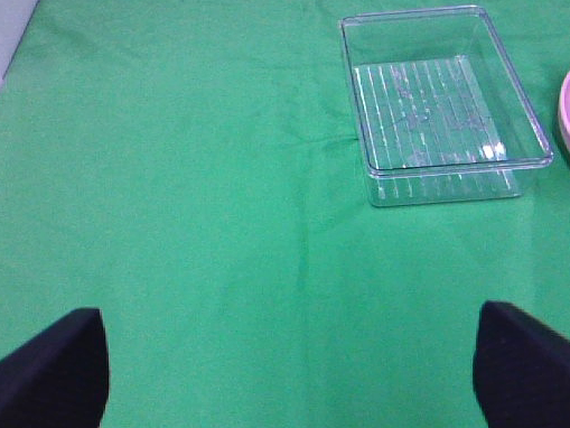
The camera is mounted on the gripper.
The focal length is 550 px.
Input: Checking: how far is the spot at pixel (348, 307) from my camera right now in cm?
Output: ~38.3 cm
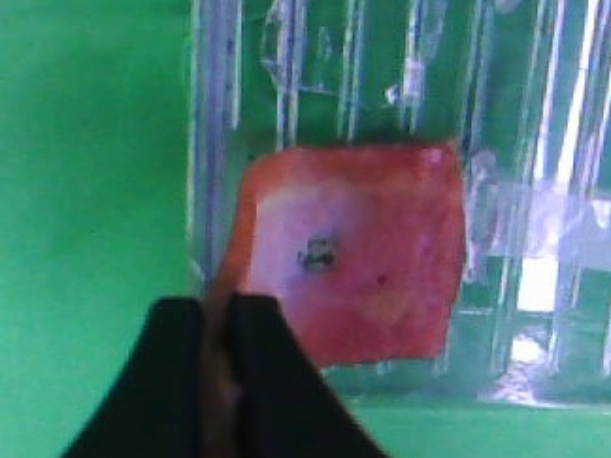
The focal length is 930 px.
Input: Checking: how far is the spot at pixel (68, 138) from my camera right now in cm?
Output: ~16.1 cm
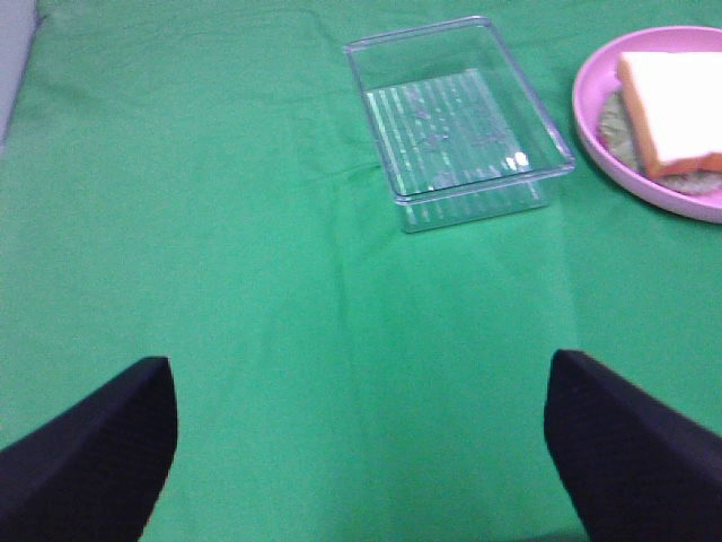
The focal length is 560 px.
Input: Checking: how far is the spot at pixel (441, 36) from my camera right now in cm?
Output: ~50.3 cm
